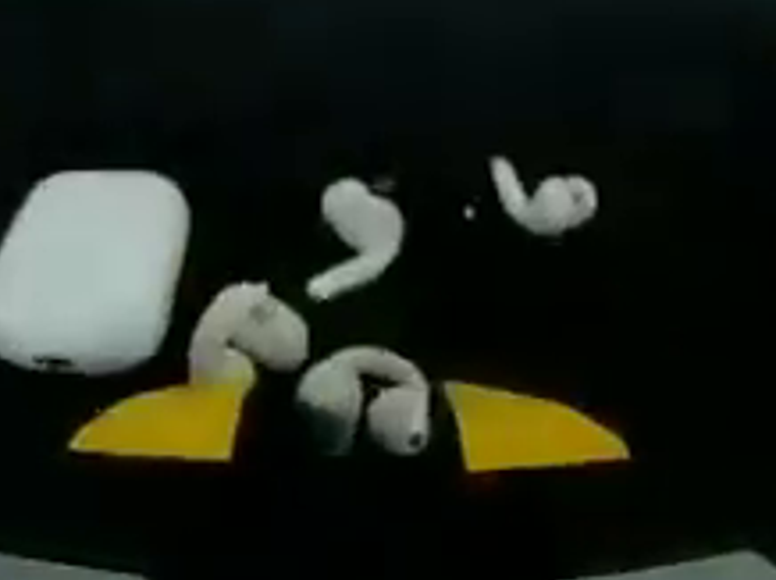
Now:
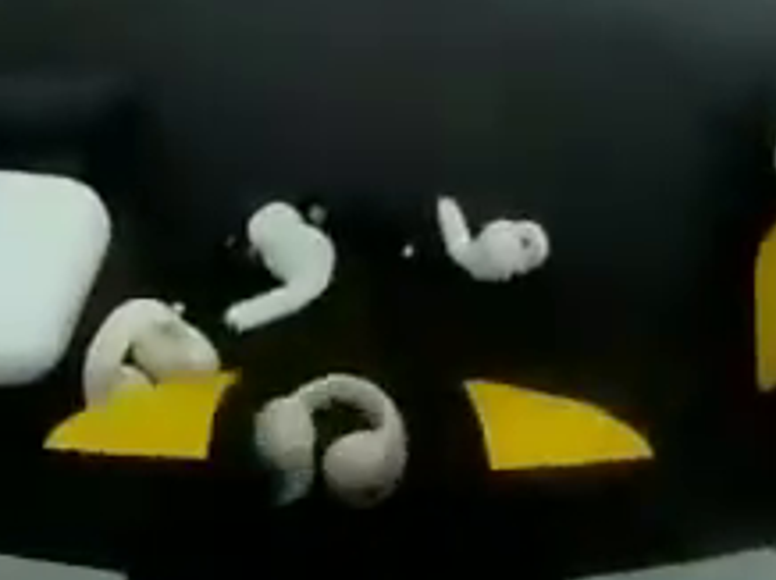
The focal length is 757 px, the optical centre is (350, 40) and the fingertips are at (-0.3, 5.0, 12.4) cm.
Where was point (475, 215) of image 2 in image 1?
[528, 173]
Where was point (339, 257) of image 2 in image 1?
[407, 225]
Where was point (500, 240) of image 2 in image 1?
[553, 196]
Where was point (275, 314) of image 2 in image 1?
[351, 284]
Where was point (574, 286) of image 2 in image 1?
[624, 235]
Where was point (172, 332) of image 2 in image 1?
[262, 312]
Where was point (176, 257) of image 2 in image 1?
[248, 239]
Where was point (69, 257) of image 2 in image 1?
[156, 248]
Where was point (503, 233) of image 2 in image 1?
[555, 189]
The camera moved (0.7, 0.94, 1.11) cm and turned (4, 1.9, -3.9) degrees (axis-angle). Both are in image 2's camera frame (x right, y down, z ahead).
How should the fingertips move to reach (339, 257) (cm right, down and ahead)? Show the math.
In image 1: (407, 225)
Lens distortion: small
With the camera's turn undone = (407, 225) rotated by (-4, -1.9, 3.9) degrees = (368, 284)
Parallax in x = 368 - 339 = 29 px
Pixels from centre = 368 - 350 = 18 px
Depth = (focal length * move right - pixels from centre * move ahead) / parallax = (757 * 0.7 - 18 * 1.11) / 29 = (529.9 - 19.98) / 29 = 509.92 / 29 = 17.6 cm
Right of the camera ≈ -0.3 cm
Down from the camera ≈ 5.2 cm
From the fingertips = (right, down, depth) - fingertips = (-0.3, 5.2, 17.6) - (-0.3, 5.0, 12.4) = (0.0, 0.2, 5.2) cm
Between the fingers? no
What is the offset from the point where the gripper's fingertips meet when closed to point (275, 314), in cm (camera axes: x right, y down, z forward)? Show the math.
In image 1: (351, 284)
Lens distortion: too large to triangulate
Depth by eye ≈ 15.8 cm
Right of the camera ≈ -1.6 cm
Down from the camera ≈ 6.0 cm
From the fingertips = (right, down, depth) - fingertips = (-1.6, 6.0, 15.8) - (-0.3, 5.0, 12.4) = (-1.3, 1.0, 3.4) cm
Between the fingers? no
